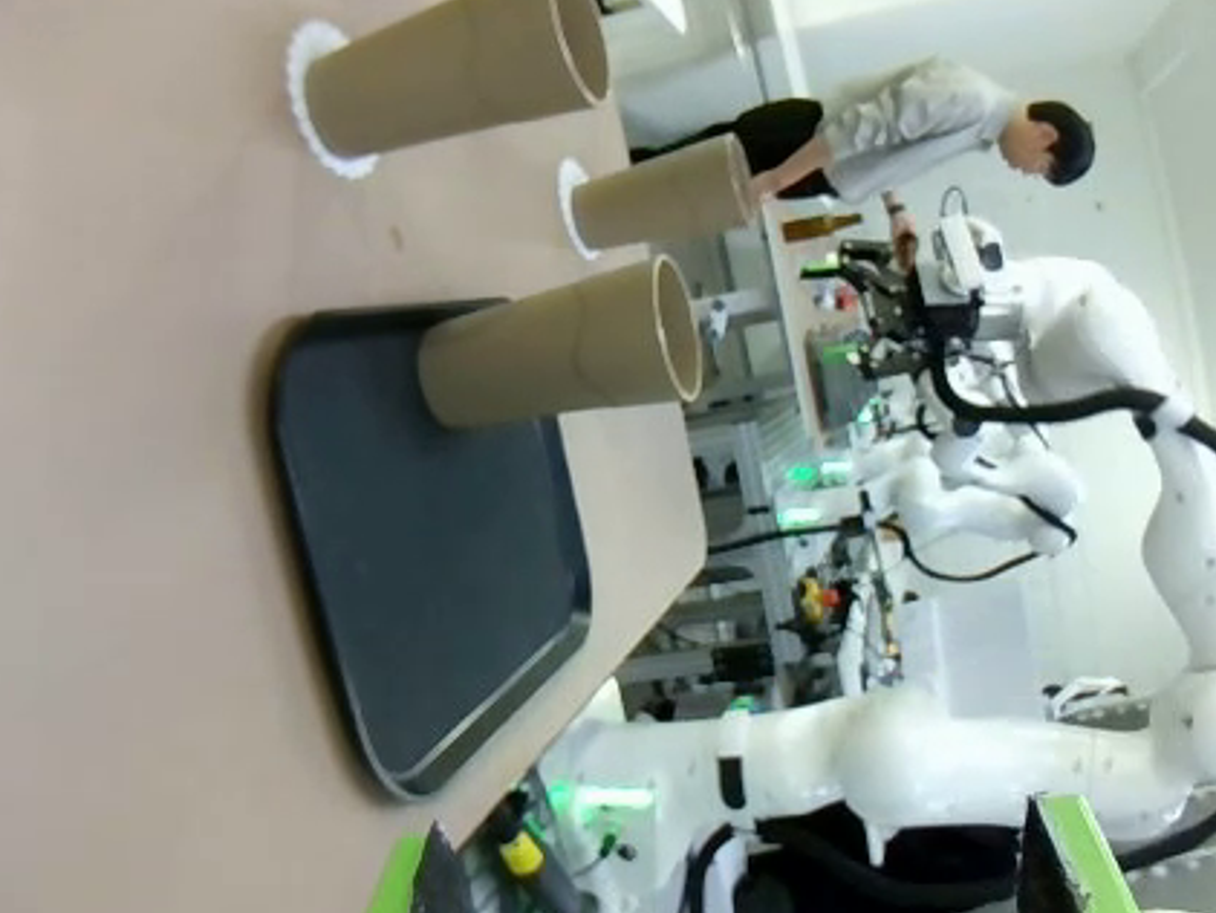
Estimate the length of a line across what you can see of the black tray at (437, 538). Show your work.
Physical size ≈ 26.1 cm
Edges: (389, 311), (480, 743)
Size in the image = √((480 − 389)² + (743 − 311)²) = 441 px
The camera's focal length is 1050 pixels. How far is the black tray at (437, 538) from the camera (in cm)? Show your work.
Distance from the camera = focal length × physical size ÷ size in the image = 1050 × 26.1 ÷ 441 = 62.1 cm
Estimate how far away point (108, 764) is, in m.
0.344
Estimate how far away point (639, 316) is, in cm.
57.4
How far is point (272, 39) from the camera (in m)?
0.519
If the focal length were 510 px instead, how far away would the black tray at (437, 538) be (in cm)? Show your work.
Distance from the camera = focal length × physical size ÷ size in the image = 510 × 26.1 ÷ 441 = 30.2 cm
